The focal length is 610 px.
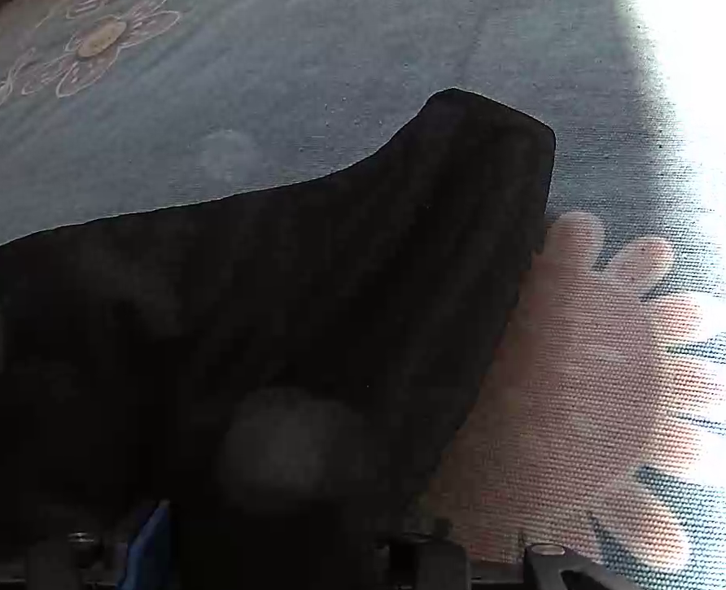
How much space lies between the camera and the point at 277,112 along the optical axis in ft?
0.986

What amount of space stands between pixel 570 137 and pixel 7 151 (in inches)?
15.90

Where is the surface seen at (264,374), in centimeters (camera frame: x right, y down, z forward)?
(-2.5, 2.0, 15.2)

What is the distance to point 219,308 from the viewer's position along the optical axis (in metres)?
0.166

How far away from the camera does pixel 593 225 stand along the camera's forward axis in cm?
20.1

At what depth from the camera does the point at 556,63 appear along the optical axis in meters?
0.266

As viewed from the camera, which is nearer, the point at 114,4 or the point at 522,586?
the point at 522,586

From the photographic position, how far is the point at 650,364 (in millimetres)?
163

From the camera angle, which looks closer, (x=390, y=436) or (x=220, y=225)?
(x=390, y=436)

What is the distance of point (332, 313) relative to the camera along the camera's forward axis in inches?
6.28

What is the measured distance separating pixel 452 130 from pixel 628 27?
15.9cm

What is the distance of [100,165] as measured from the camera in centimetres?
32.9

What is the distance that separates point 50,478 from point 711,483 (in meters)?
0.180

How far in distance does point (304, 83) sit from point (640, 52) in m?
0.174

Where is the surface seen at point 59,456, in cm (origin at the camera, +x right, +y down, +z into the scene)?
(-8.3, 4.4, 14.7)

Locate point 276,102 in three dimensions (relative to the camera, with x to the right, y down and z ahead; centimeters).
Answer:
(-4.3, -10.2, 30.7)

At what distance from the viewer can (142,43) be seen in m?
0.447

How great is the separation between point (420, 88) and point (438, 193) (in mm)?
123

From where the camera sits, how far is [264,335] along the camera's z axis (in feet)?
0.521

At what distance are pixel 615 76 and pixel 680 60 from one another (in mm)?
38

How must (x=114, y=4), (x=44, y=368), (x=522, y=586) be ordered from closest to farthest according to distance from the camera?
(x=522, y=586)
(x=44, y=368)
(x=114, y=4)

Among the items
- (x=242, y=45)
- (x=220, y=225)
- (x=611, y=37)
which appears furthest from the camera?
(x=242, y=45)

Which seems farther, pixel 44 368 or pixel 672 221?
pixel 672 221
